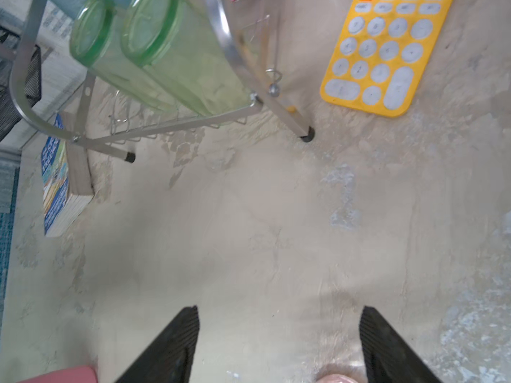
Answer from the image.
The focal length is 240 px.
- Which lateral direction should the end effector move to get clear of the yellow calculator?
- left
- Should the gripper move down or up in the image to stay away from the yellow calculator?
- down
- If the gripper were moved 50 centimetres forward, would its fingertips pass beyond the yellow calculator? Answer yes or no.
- yes
